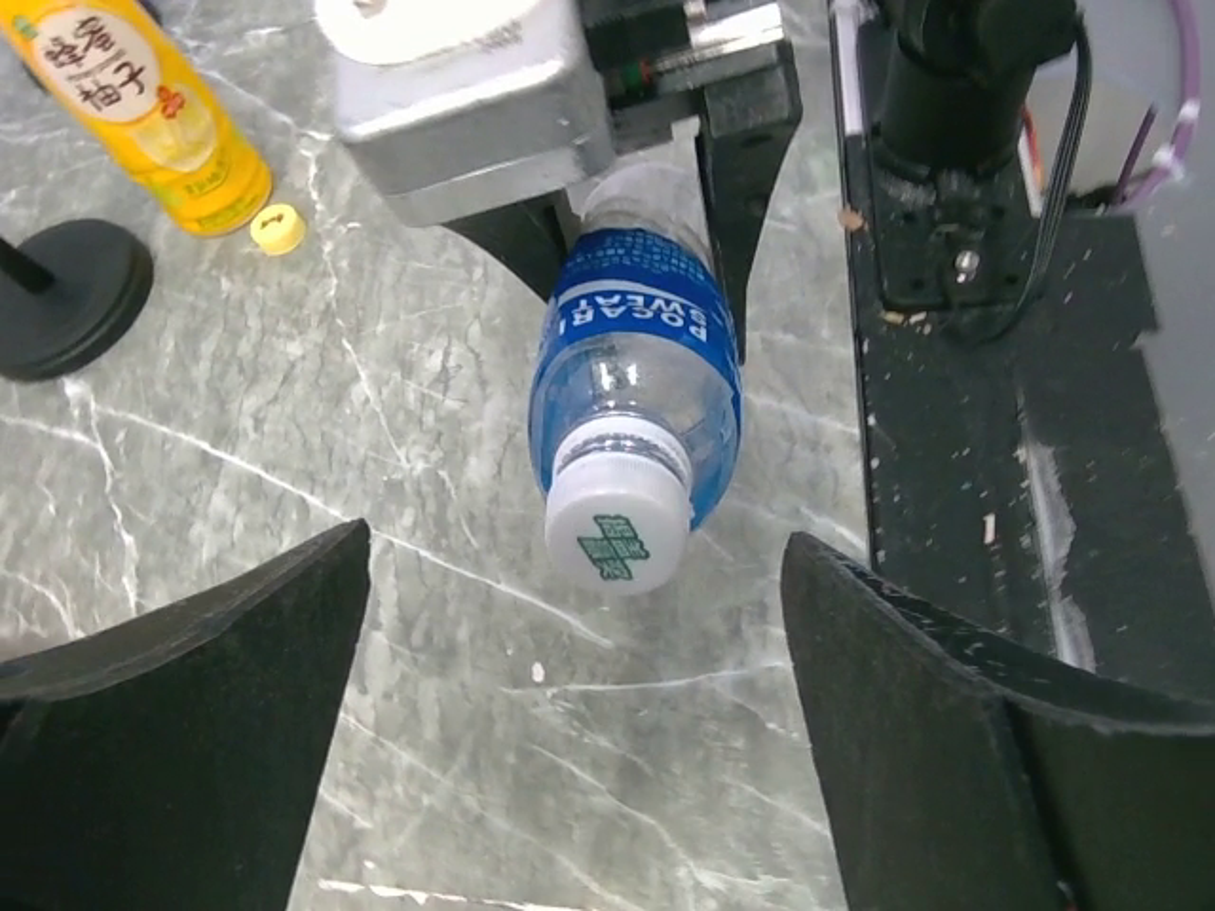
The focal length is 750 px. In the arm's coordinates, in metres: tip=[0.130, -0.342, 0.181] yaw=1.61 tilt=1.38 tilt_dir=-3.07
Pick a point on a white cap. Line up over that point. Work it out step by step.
White cap: at (617, 517)
Going straight down, the gripper lands at: (575, 548)
Offset right in the picture ≈ 0.009 m
Offset up in the picture ≈ 0.004 m
Picture right, in the arm's axes = (cos(yaw), sin(yaw)) = (cos(1.61), sin(1.61)) = (-0.039, 0.999)
Picture up, in the arm's axes = (-sin(yaw), cos(yaw)) = (-0.999, -0.039)
Move = offset right × picture right + offset up × picture up = 0.009 × (-0.039, 0.999) + 0.004 × (-0.999, -0.039) = (-0.004, 0.009) m
New position = tip + move = (0.130, -0.342) + (-0.004, 0.009) = (0.126, -0.333) m
Distance to move = √((-0.004)² + 0.009²) = 0.010 m
Lined up before moving (within 0.02 m)? 0.010 < 0.02, so yes
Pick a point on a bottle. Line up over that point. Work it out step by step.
Bottle: at (99, 55)
Going straight down, the gripper lands at: (575, 548)
Offset right in the picture ≈ -0.256 m
Offset up in the picture ≈ 0.287 m
Picture right, in the arm's axes = (cos(yaw), sin(yaw)) = (cos(1.61), sin(1.61)) = (-0.039, 0.999)
Picture up, in the arm's axes = (-sin(yaw), cos(yaw)) = (-0.999, -0.039)
Move = offset right × picture right + offset up × picture up = -0.256 × (-0.039, 0.999) + 0.287 × (-0.999, -0.039) = (-0.277, -0.267) m
New position = tip + move = (0.130, -0.342) + (-0.277, -0.267) = (-0.147, -0.609) m
Distance to move = √((-0.277)² + (-0.267)²) = 0.385 m
Lined up before moving (within 0.02 m)? 0.385 ≥ 0.02, so no
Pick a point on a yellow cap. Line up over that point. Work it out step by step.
Yellow cap: at (276, 228)
Going straight down, the gripper lands at: (575, 548)
Offset right in the picture ≈ -0.225 m
Offset up in the picture ≈ 0.272 m
Picture right, in the arm's axes = (cos(yaw), sin(yaw)) = (cos(1.61), sin(1.61)) = (-0.039, 0.999)
Picture up, in the arm's axes = (-sin(yaw), cos(yaw)) = (-0.999, -0.039)
Move = offset right × picture right + offset up × picture up = -0.225 × (-0.039, 0.999) + 0.272 × (-0.999, -0.039) = (-0.263, -0.235) m
New position = tip + move = (0.130, -0.342) + (-0.263, -0.235) = (-0.133, -0.577) m
Distance to move = √((-0.263)² + (-0.235)²) = 0.353 m
Lined up before moving (within 0.02 m)? 0.353 ≥ 0.02, so no
